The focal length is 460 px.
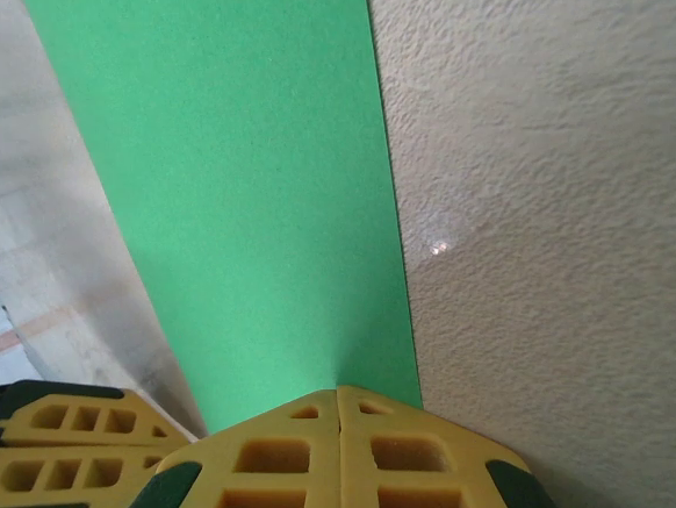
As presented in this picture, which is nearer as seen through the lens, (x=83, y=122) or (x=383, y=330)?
(x=383, y=330)

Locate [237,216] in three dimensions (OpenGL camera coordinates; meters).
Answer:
(-0.020, 0.007, -0.090)

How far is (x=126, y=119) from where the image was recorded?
107mm

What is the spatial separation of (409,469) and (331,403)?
0.017 meters

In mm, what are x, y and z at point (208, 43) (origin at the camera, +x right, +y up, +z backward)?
(-21, 34, -74)

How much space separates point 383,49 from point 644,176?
0.101 feet

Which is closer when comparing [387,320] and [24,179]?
[387,320]

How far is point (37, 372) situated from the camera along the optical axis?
67.8cm

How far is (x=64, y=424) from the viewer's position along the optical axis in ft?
0.536

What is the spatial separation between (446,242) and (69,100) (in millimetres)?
122

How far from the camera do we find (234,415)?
143 mm

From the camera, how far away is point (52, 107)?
0.462ft

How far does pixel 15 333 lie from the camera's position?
64.5 centimetres

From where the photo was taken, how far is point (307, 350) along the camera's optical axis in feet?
0.306

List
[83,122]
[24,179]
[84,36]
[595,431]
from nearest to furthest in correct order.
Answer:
[595,431], [84,36], [83,122], [24,179]

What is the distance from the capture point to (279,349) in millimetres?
102

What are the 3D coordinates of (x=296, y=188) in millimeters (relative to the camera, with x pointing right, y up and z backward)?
(-7, 11, -74)

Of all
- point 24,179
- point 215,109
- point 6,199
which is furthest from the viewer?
point 6,199

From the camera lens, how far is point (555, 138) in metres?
0.044

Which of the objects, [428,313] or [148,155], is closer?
[428,313]

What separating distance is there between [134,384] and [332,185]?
0.208 metres

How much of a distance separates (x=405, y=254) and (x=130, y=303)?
0.141 metres
